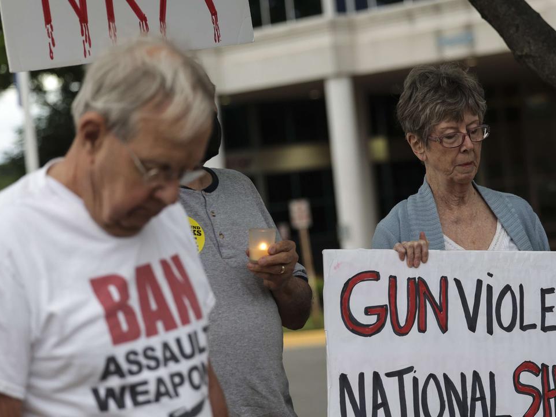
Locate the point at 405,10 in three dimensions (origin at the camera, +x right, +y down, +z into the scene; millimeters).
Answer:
(3282, -5098, 22781)

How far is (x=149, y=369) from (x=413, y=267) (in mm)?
1515

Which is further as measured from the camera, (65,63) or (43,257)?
(65,63)

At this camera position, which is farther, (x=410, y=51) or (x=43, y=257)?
(x=410, y=51)

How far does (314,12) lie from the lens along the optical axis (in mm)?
24659

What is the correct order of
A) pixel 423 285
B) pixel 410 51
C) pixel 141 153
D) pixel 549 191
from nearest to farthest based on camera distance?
pixel 141 153, pixel 423 285, pixel 410 51, pixel 549 191

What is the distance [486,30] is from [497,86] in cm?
820

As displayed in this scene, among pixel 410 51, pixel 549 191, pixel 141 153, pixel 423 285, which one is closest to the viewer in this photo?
pixel 141 153

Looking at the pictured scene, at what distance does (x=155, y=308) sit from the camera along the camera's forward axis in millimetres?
1795

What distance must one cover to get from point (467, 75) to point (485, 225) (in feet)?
1.81

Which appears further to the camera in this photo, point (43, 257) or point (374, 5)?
point (374, 5)

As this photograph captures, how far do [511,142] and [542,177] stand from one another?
5.13 feet

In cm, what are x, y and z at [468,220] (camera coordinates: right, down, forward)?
(70, 4, 327)

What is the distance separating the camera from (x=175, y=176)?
1.67 m

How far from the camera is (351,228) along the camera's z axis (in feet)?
80.9

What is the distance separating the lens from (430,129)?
3100mm

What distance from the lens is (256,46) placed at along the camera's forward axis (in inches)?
970

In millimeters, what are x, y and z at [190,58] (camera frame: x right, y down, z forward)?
(-173, -297, 1756)

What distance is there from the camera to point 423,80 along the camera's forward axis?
10.4 feet

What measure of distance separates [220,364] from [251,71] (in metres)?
22.5

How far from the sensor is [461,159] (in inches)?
122

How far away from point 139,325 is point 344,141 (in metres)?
22.8

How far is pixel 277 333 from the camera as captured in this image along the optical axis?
9.15 feet
